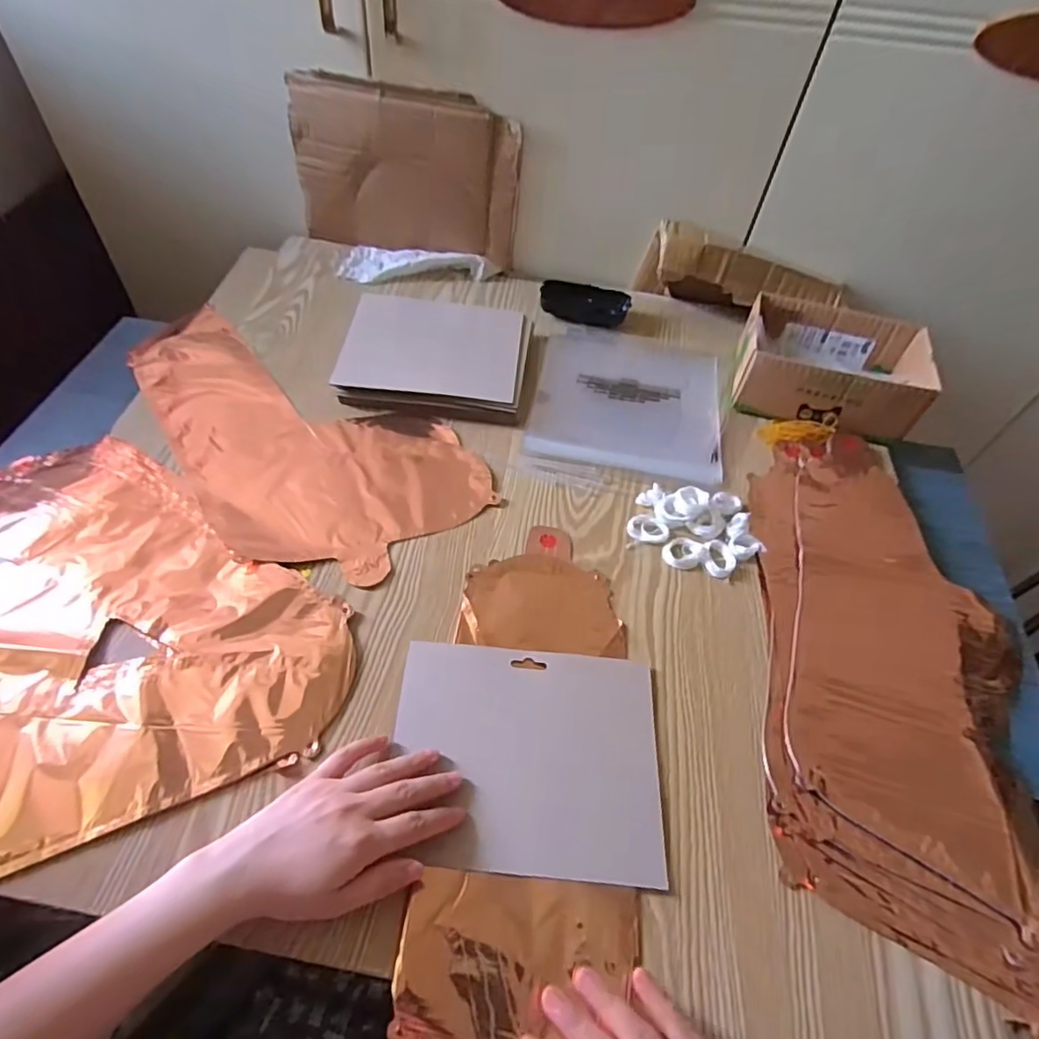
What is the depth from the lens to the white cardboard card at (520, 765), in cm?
42.5
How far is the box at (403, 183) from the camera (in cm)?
71.6
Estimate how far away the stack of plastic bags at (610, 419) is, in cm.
65.1
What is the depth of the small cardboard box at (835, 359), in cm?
63.9
